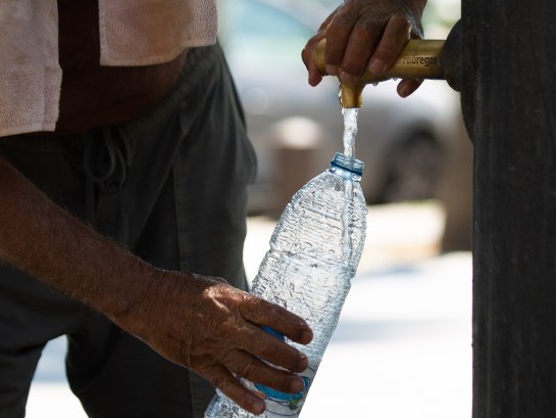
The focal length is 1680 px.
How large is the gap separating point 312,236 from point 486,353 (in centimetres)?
71

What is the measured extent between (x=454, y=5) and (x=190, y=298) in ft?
65.7

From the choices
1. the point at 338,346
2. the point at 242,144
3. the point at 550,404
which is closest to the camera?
the point at 550,404

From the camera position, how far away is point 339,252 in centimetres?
295

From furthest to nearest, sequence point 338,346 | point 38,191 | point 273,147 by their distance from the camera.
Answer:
point 273,147, point 338,346, point 38,191

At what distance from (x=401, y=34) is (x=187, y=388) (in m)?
0.92

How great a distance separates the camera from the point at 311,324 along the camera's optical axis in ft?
9.60

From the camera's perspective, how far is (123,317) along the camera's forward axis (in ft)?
8.41

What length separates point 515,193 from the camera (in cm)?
226

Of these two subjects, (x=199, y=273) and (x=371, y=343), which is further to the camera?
(x=371, y=343)

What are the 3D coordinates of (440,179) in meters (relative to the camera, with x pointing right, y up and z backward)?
(1.42, 0.26, -14.71)

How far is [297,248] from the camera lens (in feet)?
9.71

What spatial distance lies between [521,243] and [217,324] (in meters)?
0.49

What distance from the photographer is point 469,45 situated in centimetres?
235

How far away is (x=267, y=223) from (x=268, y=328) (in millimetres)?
10309

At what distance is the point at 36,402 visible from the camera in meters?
6.71

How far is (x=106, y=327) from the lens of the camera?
3.11 m

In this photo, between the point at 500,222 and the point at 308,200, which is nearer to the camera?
the point at 500,222

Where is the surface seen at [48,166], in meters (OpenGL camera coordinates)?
(-0.41, 0.08, -3.00)

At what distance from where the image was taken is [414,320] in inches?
340

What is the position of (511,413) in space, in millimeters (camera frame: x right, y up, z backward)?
(318, -278, -2272)

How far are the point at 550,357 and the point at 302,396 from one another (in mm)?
459
